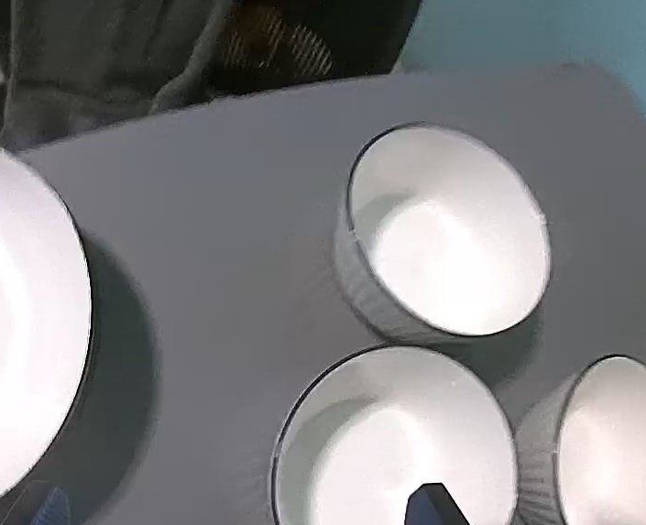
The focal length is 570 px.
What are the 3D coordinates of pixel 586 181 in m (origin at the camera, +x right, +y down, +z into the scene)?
(0.198, -0.065, 0.387)

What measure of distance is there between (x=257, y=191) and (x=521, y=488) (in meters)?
0.208

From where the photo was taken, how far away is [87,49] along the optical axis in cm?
43.8

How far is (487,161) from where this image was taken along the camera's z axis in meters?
0.283

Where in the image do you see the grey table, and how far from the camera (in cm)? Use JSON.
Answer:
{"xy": [201, 237], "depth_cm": 27.6}

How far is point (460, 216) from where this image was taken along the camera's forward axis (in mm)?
309

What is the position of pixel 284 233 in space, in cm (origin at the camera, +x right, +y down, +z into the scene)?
(-2.0, -1.5, 29.2)

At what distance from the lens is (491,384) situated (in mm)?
299

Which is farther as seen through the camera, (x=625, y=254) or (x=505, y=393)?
(x=625, y=254)

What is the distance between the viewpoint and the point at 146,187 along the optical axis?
10.91 inches

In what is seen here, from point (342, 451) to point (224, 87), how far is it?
370 millimetres

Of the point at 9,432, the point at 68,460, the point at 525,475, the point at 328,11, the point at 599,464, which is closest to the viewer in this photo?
the point at 9,432

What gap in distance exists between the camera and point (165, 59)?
1.471 feet

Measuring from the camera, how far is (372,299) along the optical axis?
25.4 cm

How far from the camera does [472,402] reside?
0.236 meters

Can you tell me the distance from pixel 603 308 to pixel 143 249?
293 millimetres

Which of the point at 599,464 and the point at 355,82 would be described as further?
the point at 355,82

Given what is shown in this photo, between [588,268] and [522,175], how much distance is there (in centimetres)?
7.7
